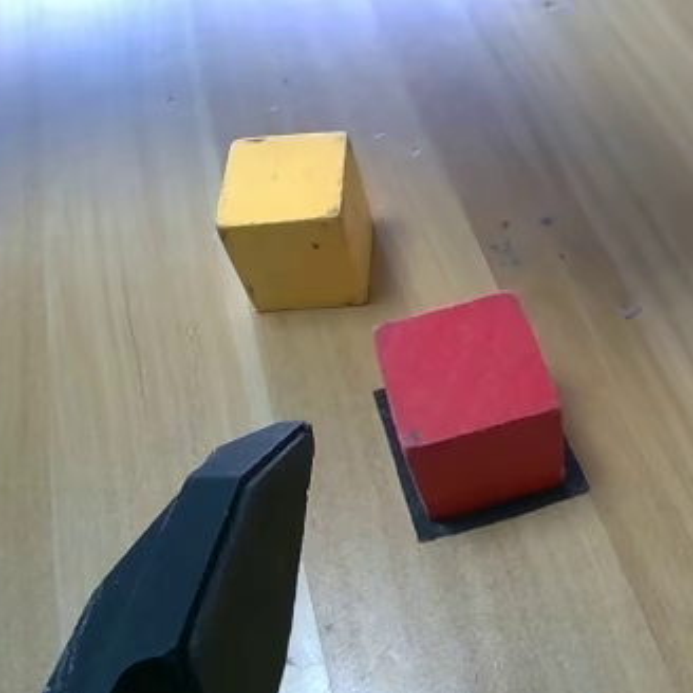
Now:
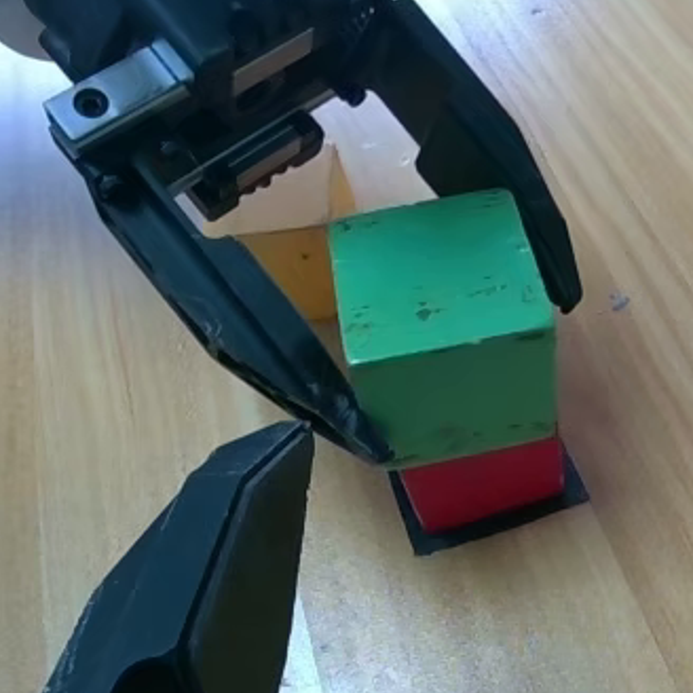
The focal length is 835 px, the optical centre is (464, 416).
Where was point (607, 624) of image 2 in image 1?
[603, 612]
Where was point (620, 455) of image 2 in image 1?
[620, 448]
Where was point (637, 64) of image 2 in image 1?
[646, 60]
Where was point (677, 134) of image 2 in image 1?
[684, 132]
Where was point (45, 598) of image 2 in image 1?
[57, 574]
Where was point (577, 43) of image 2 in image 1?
[588, 37]
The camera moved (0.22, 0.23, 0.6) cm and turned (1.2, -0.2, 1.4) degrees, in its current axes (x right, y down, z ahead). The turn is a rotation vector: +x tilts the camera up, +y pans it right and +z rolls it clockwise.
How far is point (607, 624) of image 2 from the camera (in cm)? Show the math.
Match in image 1: (603, 612)
Lens distortion: small
Without the rotation = (603, 612) rotated by (-1.2, 0.2, -1.4) degrees = (612, 627)
Shift in x = 612 - 607 = 5 px, too small to triangulate
Depth by eye ~ 20.8 cm
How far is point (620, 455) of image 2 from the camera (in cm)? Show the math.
Match in image 1: (620, 448)
Lens distortion: small
Without the rotation = (620, 448) rotated by (-1.2, 0.2, -1.4) degrees = (624, 462)
Shift in y = 462 - 455 = 7 px, too small to triangulate
Depth by eye ~ 23.5 cm
